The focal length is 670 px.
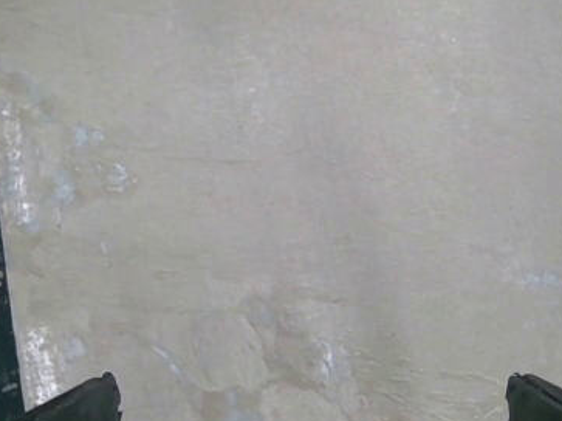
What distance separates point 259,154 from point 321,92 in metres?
0.04

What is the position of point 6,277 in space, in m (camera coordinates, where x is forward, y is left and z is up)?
(0.296, 0.118, -0.029)

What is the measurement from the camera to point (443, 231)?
0.989ft

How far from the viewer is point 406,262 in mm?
299

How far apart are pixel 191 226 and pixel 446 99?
0.13 m

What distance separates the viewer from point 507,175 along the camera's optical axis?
1.005ft

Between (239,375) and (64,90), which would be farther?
(64,90)

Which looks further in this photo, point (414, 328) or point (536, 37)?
point (536, 37)

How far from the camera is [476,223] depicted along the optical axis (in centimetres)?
30.2

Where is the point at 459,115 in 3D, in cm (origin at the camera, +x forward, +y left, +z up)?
(31.1, -8.4, 4.4)

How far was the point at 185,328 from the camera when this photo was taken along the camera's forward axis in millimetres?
293

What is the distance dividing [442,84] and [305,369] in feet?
0.48

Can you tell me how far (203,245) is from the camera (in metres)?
0.30

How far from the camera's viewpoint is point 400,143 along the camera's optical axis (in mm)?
309

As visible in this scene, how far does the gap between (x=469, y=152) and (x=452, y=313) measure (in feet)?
0.25

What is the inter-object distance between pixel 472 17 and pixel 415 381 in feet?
0.57

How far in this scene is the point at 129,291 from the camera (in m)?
0.29

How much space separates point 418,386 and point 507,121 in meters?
0.13

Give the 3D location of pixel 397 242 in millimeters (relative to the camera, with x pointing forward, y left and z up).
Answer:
(300, -53, -14)

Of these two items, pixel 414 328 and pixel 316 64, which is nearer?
pixel 414 328

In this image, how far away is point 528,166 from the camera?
30.7 cm
